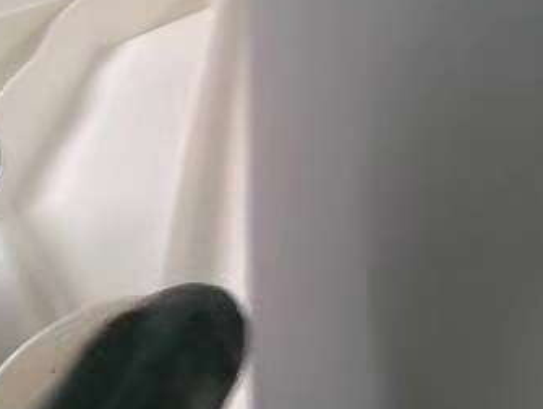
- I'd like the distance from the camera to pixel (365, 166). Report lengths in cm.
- about 5.3 cm
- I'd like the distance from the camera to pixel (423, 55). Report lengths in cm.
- about 4.7 cm
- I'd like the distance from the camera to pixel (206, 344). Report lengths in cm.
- about 7.8 cm
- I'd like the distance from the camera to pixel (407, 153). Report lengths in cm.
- about 5.1 cm
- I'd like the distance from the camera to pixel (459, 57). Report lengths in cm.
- about 4.7 cm
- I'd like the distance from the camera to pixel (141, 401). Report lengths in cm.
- about 6.8 cm
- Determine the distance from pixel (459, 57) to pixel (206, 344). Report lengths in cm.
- about 4.6 cm
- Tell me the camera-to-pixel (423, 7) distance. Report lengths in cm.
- about 4.6 cm
